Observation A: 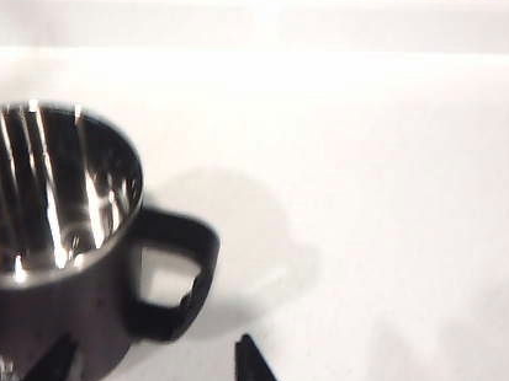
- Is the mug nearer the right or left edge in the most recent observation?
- left
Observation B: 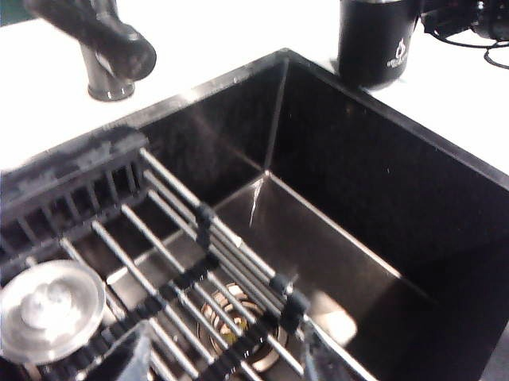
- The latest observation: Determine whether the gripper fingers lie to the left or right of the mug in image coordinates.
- left
